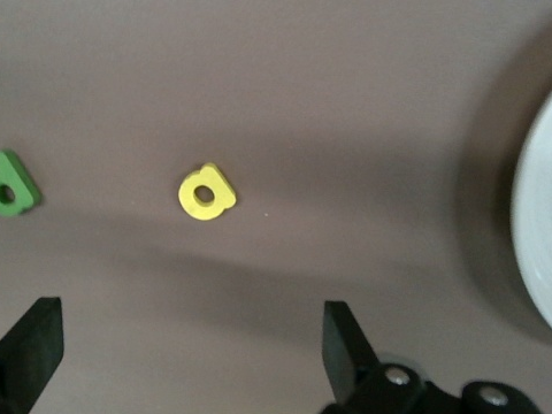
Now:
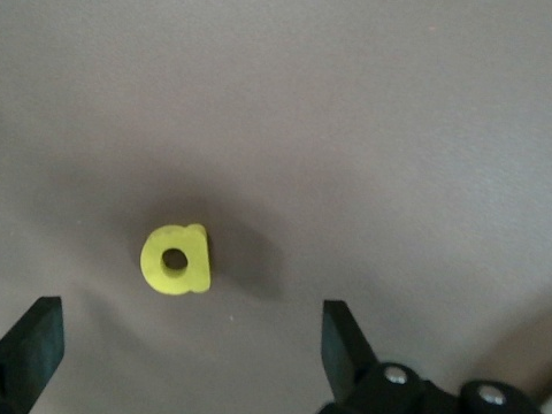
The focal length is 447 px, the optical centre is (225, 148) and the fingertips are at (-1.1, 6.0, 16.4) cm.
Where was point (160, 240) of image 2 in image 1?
[188, 185]
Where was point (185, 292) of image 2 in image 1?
[222, 211]
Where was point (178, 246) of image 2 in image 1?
[201, 183]
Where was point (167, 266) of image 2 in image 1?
[200, 200]
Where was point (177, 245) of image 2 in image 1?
[200, 182]
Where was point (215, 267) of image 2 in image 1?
[236, 185]
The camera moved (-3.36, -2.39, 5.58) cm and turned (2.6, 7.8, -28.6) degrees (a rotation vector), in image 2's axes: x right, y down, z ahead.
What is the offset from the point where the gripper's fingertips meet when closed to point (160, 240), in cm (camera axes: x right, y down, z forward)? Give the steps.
Same point in image 1: (188, 185)
Lens distortion: small
With the camera's turn undone = (188, 185) rotated by (-2.6, -7.8, 28.6) degrees = (109, 168)
Shift in y = 168 − 240 = -72 px
Pixels from centre = 168 − 148 = 20 px
Depth = (focal length × move down − pixels from centre × move ahead) ÷ shift = (447 × (-2.39) − 20 × 5.58) ÷ (-72) = (-1068.33 − 111.6) ÷ (-72) = -1179.93 ÷ (-72) = 16.4 cm
Right of the camera = (x − centre x) × depth ÷ focal length = (160 − 225) × 16.4 ÷ 447 = -2.4 cm
Down from the camera = (y − centre y) × depth ÷ focal length = (240 − 148) × 16.4 ÷ 447 = 3.4 cm
From the fingertips = (right, down, depth) − fingertips = (-2.4, 3.4, 16.4) − (-1.1, 6.0, 16.4) = (-1.3, -2.6, 0.0) cm
If I closed now, would that point be between the fingertips? no
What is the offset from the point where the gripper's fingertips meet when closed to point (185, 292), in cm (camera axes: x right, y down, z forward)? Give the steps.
Same point in image 1: (222, 211)
Lens distortion: small
With the camera's turn undone = (222, 211) rotated by (-2.6, -7.8, 28.6) degrees = (127, 208)
Shift in y = 208 − 292 = -84 px
Pixels from centre = 208 − 148 = 60 px
Depth = (focal length × move down − pixels from centre × move ahead) ÷ shift = (447 × (-2.39) − 60 × 5.58) ÷ (-84) = (-1068.33 − 334.8) ÷ (-84) = -1403.13 ÷ (-84) = 16.7 cm
Right of the camera = (x − centre x) × depth ÷ focal length = (185 − 225) × 16.7 ÷ 447 = -1.5 cm
Down from the camera = (y − centre y) × depth ÷ focal length = (292 − 148) × 16.7 ÷ 447 = 5.4 cm
From the fingertips = (right, down, depth) − fingertips = (-1.5, 5.4, 16.7) − (-1.1, 6.0, 16.4) = (-0.4, -0.6, 0.3) cm
If I closed now, would that point be between the fingertips? yes
